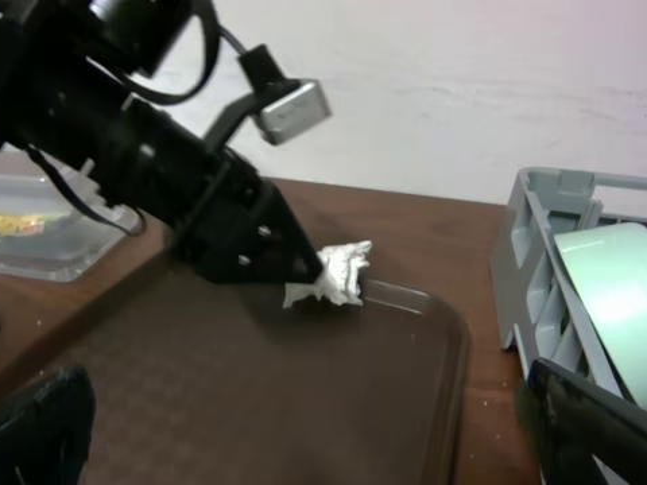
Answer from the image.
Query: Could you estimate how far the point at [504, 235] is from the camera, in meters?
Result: 0.426
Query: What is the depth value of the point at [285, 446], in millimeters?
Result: 268
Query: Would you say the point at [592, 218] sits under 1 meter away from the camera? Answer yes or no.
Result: Yes.
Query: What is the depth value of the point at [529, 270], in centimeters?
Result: 33.1
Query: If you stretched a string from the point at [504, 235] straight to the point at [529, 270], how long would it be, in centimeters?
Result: 10.2
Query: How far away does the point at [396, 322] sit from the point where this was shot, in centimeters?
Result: 37.5
